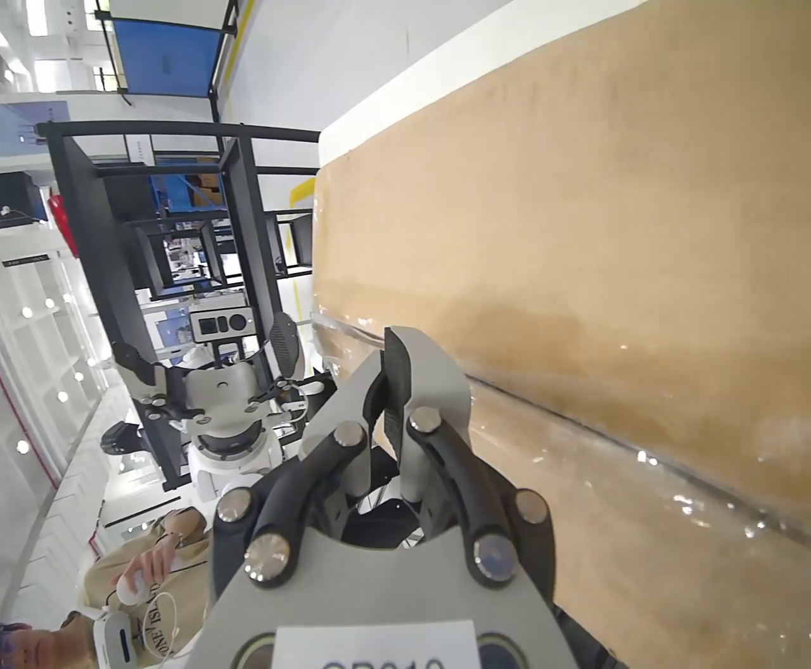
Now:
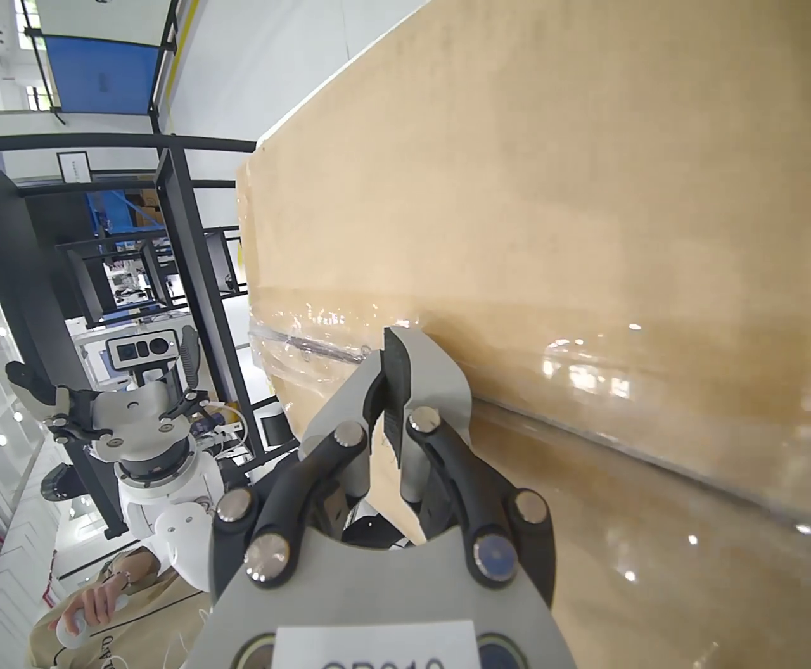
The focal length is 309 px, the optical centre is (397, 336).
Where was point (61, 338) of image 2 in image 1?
[133, 309]
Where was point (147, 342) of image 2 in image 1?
[227, 317]
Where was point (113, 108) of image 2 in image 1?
[175, 91]
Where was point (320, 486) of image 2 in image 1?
on the gripper
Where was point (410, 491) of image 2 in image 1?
on the gripper
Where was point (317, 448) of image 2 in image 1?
on the gripper
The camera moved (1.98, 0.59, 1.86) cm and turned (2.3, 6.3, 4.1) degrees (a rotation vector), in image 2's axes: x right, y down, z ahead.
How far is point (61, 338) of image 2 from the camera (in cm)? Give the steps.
In image 1: (133, 309)
Lens distortion: too large to triangulate
Depth ≈ 65.2 cm
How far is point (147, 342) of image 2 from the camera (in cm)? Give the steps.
In image 1: (227, 317)
Lens distortion: small
With the camera's turn undone = (227, 317) rotated by (-2.3, -6.3, -4.1) degrees = (179, 343)
Shift in x = 179 - 147 = 32 px
Pixels from centre = 179 - 397 = -218 px
Depth = (focal length · move right - pixels from centre · move ahead) / shift = (309 · 1.98 - (-218) · 1.86) / 32 = (611.82 - (-405.48)) / 32 = 1017.3 / 32 = 31.8 cm
